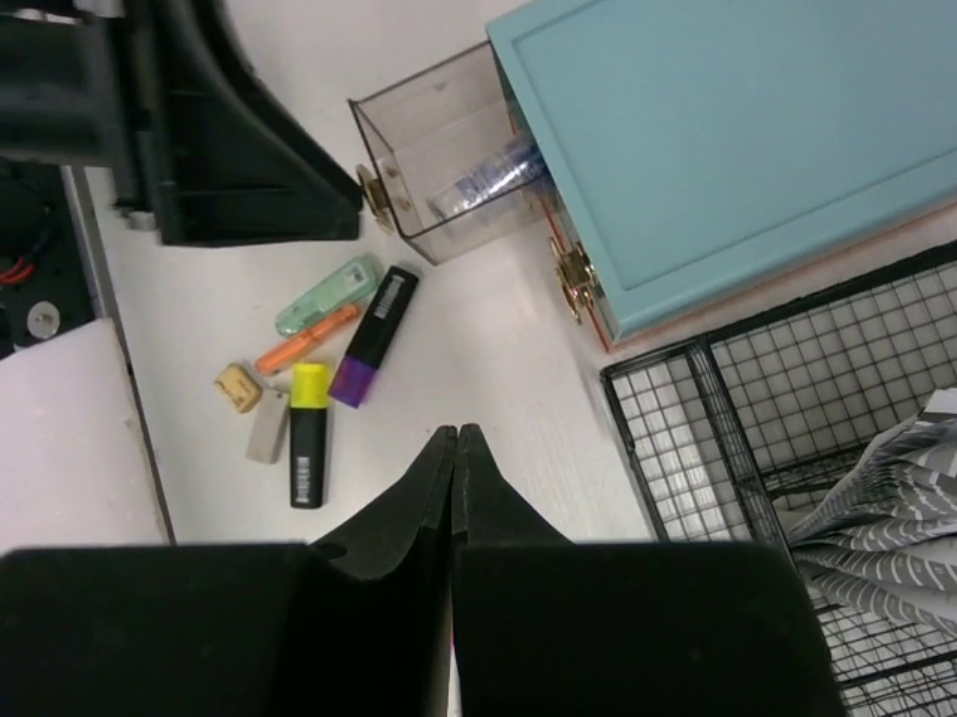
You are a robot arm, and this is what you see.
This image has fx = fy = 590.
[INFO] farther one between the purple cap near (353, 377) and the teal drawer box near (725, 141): the purple cap
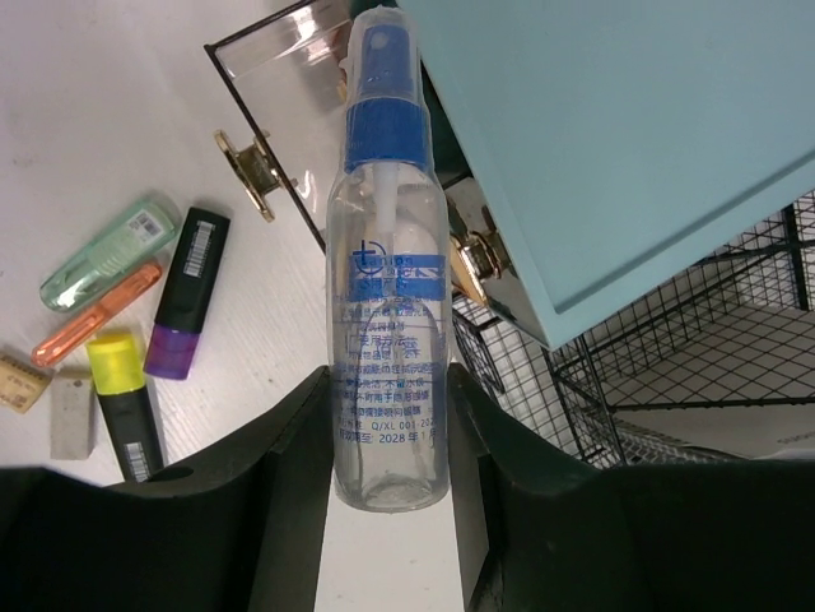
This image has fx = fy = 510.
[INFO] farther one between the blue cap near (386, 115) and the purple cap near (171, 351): the purple cap
